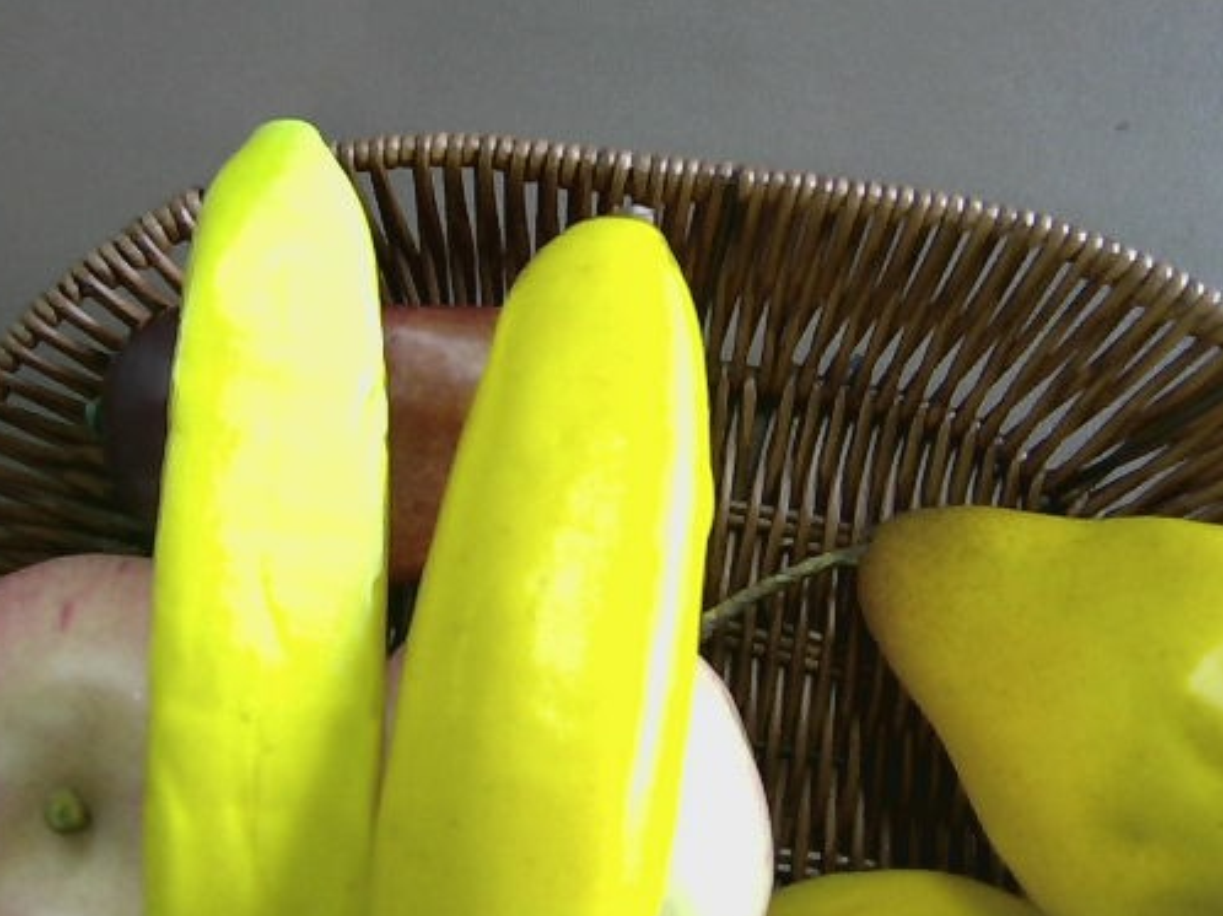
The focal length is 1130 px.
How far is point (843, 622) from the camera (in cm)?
24.2
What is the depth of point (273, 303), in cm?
17.4
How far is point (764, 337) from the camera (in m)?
0.245
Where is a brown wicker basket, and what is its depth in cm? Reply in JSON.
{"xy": [922, 347], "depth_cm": 24.1}
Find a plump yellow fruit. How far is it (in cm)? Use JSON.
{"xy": [529, 809], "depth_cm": 14.1}
